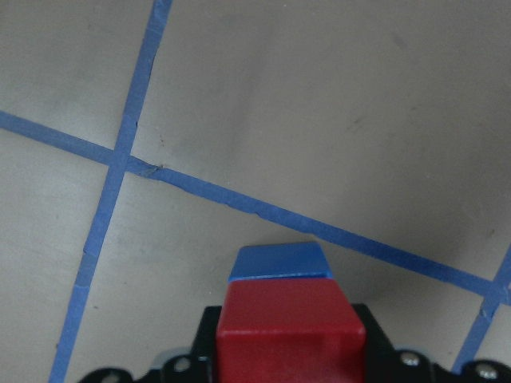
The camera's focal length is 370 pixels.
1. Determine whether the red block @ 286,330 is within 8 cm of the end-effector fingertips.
yep
